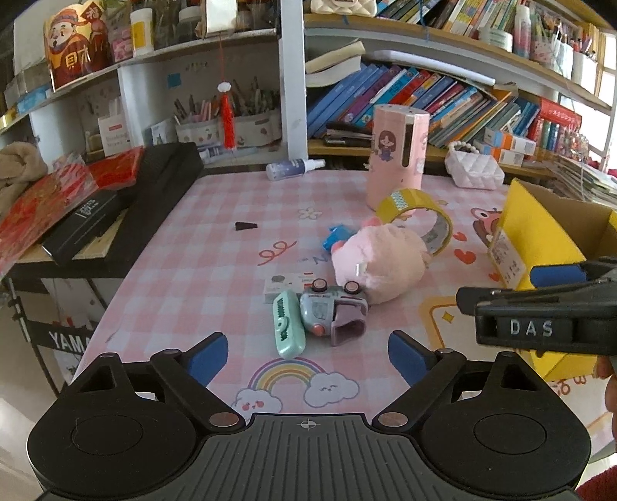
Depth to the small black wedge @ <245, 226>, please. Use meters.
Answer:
0.407 meters
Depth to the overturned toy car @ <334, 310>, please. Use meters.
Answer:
0.245 meters
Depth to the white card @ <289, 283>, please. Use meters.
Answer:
0.296 meters
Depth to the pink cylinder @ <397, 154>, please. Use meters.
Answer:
0.365 meters
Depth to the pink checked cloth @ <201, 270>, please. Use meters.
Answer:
0.339 meters
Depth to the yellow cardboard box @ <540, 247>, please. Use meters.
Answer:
0.230 meters
